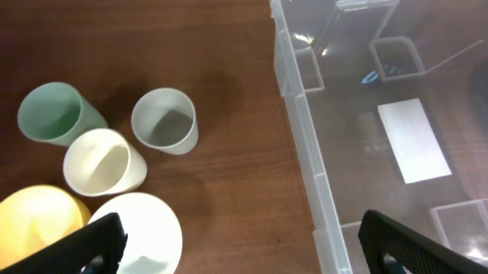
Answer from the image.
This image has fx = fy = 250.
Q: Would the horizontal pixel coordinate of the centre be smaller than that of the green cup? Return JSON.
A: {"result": "no"}
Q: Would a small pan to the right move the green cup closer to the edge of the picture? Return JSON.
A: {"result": "yes"}
